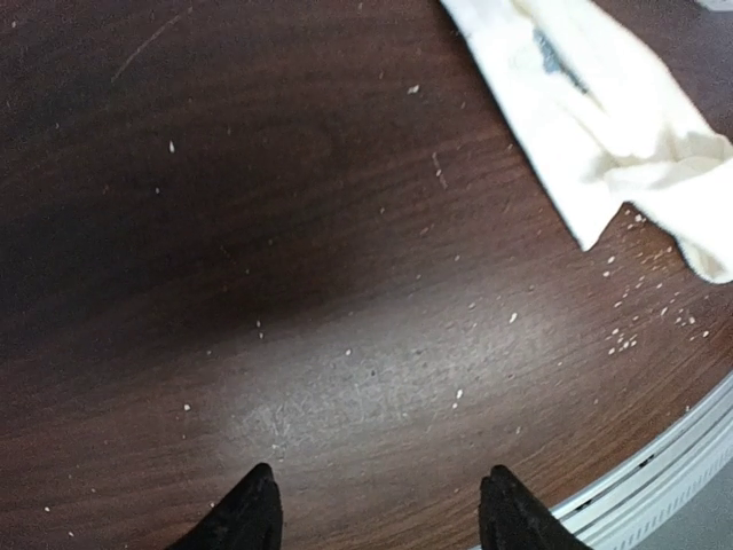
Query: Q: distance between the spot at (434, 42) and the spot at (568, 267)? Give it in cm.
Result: 14.7 centimetres
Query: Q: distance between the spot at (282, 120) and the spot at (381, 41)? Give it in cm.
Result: 6.7 centimetres
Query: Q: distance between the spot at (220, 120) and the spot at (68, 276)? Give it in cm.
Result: 10.9 centimetres
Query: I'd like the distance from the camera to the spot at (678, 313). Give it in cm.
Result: 23.8 centimetres
